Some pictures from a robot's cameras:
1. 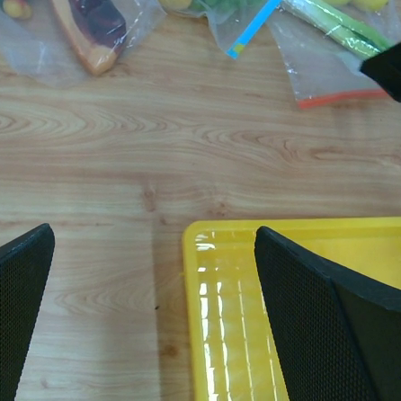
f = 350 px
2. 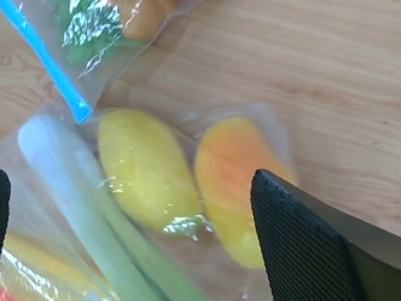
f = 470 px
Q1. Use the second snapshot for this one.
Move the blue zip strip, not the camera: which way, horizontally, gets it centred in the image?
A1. right

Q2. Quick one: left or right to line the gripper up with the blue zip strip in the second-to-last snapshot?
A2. right

